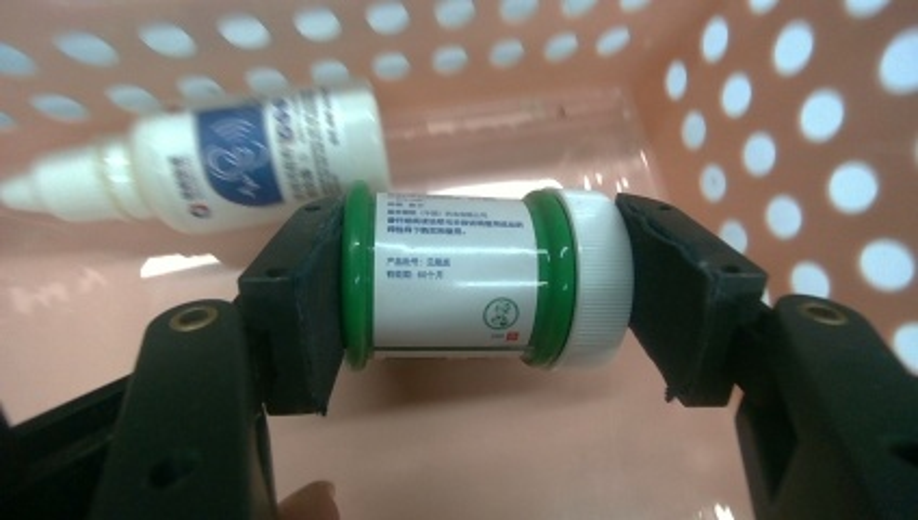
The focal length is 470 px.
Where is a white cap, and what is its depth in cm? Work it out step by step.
Position in the image: (598, 222)
Opposite edges: (593, 365), (595, 194)
Apparent size = √((595 − 593)² + (365 − 194)²) = 171 px
Physical size ≈ 3.6 cm
Depth = focal length × physical size ÷ apparent size = 470 × 3.6 ÷ 171 = 9.9 cm
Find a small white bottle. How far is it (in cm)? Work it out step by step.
Position in the image: (211, 170)
Opposite edges: (183, 114), (203, 232)
Apparent size = √((203 − 183)² + (232 − 114)²) = 120 px
Physical size ≈ 2.5 cm
Depth = focal length × physical size ÷ apparent size = 470 × 2.5 ÷ 120 = 9.8 cm
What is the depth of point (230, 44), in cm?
9.8
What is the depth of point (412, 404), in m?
0.12
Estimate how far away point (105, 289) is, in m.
0.12
